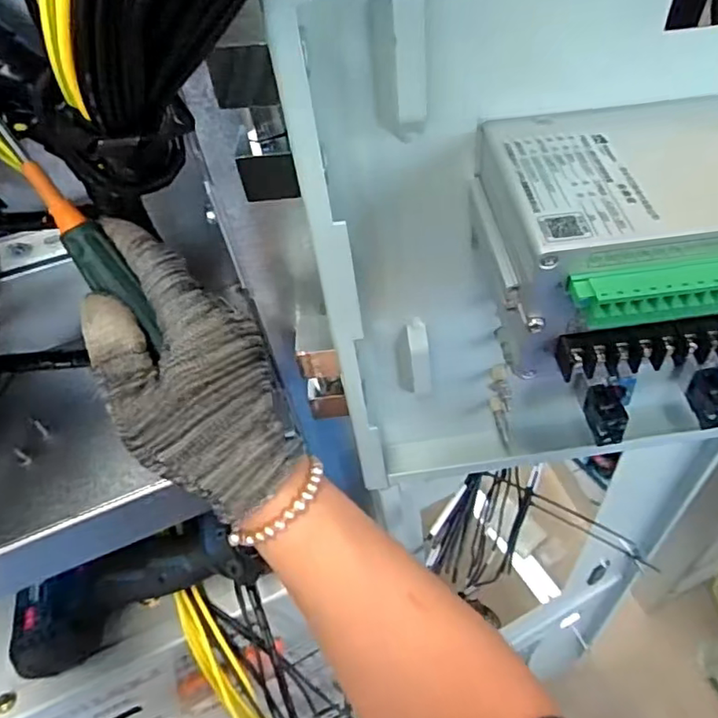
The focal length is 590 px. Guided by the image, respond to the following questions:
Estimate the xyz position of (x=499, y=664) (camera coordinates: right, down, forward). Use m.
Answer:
(0.074, 0.154, 0.320)

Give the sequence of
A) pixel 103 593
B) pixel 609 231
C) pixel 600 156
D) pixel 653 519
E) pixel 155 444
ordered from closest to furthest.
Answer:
pixel 609 231
pixel 600 156
pixel 155 444
pixel 103 593
pixel 653 519

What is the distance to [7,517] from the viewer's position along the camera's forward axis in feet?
1.294

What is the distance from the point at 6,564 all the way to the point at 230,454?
36.1 cm

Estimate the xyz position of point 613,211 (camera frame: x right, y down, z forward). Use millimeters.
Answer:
(83, -48, 182)

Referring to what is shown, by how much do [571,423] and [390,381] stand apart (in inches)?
4.98

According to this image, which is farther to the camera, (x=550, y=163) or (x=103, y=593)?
(x=103, y=593)

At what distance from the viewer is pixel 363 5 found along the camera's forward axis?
0.184m

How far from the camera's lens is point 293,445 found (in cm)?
31.5

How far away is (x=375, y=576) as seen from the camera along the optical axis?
0.305 meters

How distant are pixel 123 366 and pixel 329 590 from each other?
0.143 meters

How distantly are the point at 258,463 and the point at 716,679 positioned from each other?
2136 millimetres

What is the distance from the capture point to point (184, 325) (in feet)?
0.909

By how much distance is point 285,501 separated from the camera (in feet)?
0.965

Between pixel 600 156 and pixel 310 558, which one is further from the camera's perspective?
pixel 310 558

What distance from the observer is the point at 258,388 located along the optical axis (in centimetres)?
30.2

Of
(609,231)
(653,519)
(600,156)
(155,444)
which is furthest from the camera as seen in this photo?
(653,519)

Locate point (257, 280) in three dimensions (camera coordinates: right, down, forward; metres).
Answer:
(-0.049, -0.041, 0.297)

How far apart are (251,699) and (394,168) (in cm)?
45.8

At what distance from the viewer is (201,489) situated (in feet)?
0.957

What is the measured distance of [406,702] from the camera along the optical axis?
0.306 m
